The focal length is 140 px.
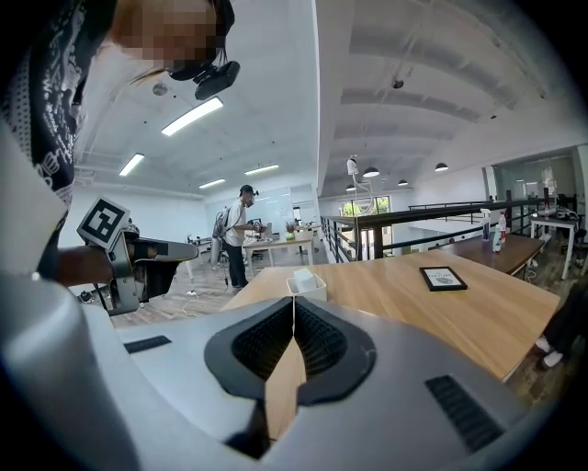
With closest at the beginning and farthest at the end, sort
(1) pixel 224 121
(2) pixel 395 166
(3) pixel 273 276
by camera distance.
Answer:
(3) pixel 273 276, (1) pixel 224 121, (2) pixel 395 166

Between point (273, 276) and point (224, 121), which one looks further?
point (224, 121)

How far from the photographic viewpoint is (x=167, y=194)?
13.724 feet

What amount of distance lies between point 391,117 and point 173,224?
8.042 m

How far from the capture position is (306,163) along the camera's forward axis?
5.001 metres

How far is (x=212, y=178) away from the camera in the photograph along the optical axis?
532.3 centimetres

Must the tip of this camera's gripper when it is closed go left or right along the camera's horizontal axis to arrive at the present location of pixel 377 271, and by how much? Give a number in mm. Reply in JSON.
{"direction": "right", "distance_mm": 413}

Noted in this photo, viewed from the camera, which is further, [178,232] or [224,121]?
[178,232]

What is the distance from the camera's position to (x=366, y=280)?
558 mm

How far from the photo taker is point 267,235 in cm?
206.0

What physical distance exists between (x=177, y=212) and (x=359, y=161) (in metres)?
7.781

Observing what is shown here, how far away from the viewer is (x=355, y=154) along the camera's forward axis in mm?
4753

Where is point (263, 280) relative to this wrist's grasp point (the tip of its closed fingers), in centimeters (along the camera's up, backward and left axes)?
(-21.0, -61.4, 16.1)

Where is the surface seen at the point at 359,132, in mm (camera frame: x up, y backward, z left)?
(3017, -3455, -1981)

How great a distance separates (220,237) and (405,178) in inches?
271.15

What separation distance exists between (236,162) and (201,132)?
198.3 cm

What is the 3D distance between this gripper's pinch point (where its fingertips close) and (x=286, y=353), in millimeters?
285

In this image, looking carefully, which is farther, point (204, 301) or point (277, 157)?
point (277, 157)

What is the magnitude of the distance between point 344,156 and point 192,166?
5871mm

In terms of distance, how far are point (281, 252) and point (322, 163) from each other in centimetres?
305.3

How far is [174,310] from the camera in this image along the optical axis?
1504mm

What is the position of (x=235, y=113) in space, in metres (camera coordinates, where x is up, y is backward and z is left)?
(2.747, -2.517, 1.363)

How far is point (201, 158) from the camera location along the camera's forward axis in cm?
401.2

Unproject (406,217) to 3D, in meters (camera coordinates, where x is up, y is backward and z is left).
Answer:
(0.096, -0.801, -0.771)

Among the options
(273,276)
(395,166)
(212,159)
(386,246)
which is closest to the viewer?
(273,276)

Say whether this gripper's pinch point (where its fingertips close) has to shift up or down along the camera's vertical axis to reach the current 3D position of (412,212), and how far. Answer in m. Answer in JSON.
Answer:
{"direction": "up", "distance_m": 0.184}

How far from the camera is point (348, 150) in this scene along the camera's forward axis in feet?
14.882
